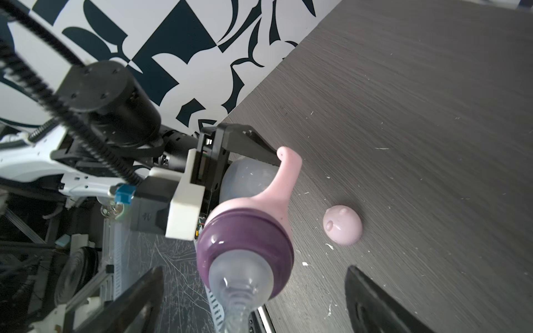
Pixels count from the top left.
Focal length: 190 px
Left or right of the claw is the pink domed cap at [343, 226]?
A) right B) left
A
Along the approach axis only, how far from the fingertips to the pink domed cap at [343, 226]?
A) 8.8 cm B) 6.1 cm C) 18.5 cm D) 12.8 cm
C
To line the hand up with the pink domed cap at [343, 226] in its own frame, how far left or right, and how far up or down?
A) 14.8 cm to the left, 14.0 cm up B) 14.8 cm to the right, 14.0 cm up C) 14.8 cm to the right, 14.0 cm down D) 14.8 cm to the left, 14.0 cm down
C
